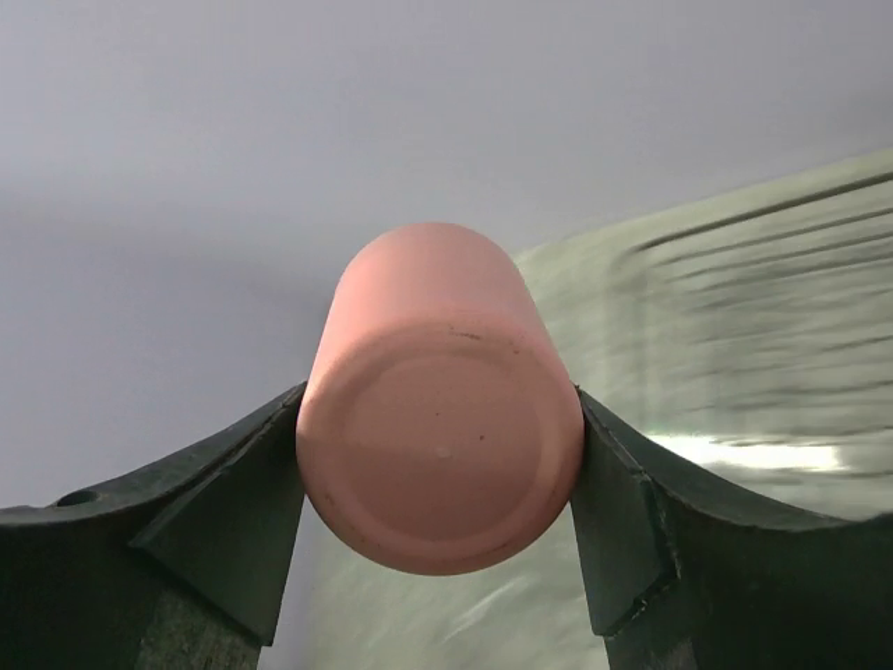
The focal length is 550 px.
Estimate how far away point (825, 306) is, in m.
0.445
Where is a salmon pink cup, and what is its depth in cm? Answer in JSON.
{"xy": [440, 405], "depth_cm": 10.7}
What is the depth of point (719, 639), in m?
0.063
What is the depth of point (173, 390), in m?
0.814
